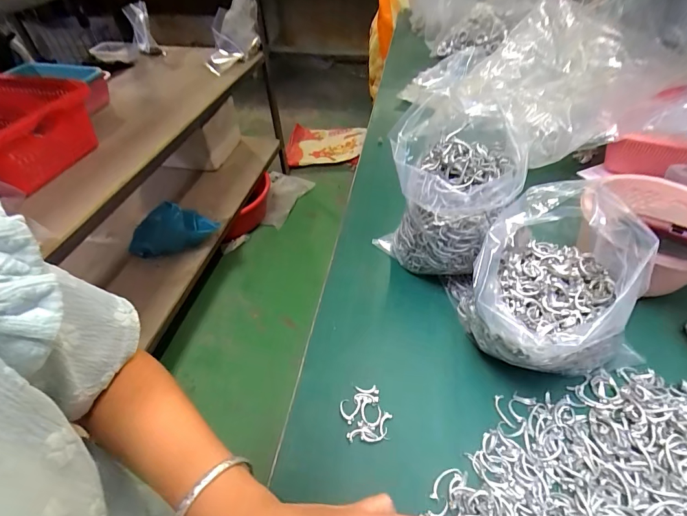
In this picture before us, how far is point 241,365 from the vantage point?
1249mm

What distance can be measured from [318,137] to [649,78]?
1610 mm

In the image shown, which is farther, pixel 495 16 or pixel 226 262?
pixel 226 262

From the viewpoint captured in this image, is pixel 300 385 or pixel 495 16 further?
pixel 495 16

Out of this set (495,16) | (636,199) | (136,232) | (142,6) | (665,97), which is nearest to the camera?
(636,199)

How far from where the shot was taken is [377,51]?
1.234 m

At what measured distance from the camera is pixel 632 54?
0.569 metres

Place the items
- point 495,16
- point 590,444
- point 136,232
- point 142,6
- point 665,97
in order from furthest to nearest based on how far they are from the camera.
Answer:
point 142,6 → point 136,232 → point 495,16 → point 665,97 → point 590,444

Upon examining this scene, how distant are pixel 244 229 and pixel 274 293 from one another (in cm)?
40.3

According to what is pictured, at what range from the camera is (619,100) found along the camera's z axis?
1.666 feet

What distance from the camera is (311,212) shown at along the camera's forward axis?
155.3 centimetres

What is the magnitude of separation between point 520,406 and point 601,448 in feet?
0.212

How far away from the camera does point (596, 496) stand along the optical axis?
0.917ft

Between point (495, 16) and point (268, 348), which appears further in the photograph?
point (268, 348)

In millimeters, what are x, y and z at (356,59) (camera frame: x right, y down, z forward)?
(69, -1068, 1977)

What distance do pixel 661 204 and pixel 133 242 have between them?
127.2 centimetres

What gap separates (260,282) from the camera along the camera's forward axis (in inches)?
53.02

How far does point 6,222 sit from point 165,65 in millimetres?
1436

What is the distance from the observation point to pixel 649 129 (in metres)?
0.497

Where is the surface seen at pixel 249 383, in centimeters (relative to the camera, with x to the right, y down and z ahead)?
(-31.4, 41.8, 122.3)

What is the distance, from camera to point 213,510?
0.775 ft

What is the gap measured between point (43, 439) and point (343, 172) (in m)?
1.578

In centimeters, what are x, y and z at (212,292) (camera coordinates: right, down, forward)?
(-48.6, 12.6, 136.1)
